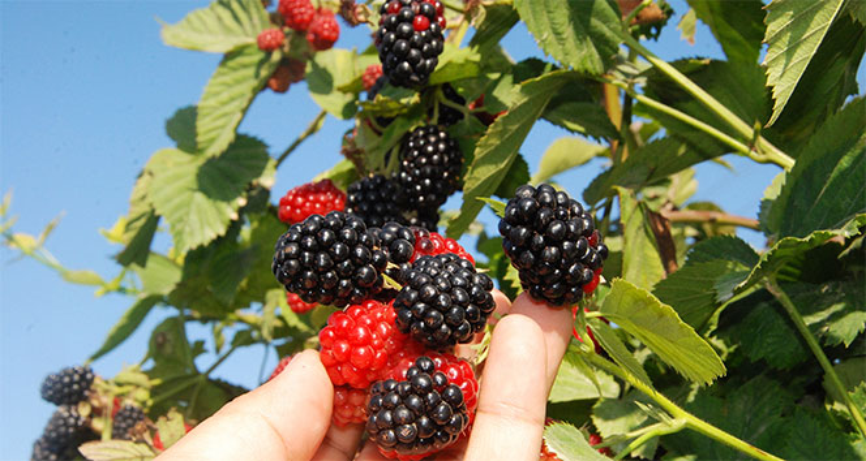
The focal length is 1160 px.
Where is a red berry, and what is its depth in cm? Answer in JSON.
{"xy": [360, 344], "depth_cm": 30.3}
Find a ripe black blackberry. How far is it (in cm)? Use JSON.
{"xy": [552, 244], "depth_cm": 29.3}
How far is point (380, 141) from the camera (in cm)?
40.6
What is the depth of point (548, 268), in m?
0.294
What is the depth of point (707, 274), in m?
0.340
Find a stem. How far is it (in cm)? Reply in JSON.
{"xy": [714, 106], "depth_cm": 36.5}
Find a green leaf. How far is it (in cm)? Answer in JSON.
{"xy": [504, 146], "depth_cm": 36.4}
